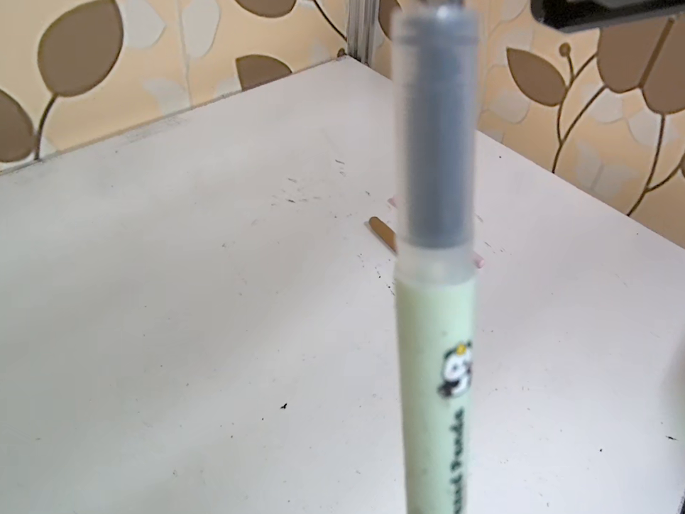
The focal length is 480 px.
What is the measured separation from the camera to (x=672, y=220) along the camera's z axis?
1.986ft

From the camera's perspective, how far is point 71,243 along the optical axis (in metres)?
0.511

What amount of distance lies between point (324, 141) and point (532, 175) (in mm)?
288

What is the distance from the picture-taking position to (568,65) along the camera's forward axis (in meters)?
0.635

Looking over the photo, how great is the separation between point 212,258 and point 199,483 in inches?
8.50

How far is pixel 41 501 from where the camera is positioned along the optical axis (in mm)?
344

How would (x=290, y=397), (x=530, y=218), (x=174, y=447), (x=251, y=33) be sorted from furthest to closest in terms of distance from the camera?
(x=251, y=33), (x=530, y=218), (x=290, y=397), (x=174, y=447)

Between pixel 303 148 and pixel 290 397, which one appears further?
pixel 303 148

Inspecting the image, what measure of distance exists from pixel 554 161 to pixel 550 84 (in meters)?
0.107

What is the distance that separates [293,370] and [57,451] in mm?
167

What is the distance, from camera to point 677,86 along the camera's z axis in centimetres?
54.2

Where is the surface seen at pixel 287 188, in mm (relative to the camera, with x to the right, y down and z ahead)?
(-58, -72, 588)

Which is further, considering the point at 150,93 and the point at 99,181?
the point at 150,93

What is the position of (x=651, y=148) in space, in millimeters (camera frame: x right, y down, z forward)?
(421, -141, 591)

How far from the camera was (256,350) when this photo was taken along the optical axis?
429 millimetres

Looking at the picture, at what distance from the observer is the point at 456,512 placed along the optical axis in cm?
7.4

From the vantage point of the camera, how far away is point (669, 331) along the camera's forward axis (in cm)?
45.1

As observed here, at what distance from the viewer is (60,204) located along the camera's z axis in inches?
21.70

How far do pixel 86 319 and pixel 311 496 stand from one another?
244 millimetres

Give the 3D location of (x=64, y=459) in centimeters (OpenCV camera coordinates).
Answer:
(-18.7, 13.4, 36.4)

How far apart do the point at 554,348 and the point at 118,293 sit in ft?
1.333

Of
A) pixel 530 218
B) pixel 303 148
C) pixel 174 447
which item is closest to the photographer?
pixel 174 447

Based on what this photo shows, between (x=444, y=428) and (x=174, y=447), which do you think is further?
(x=174, y=447)
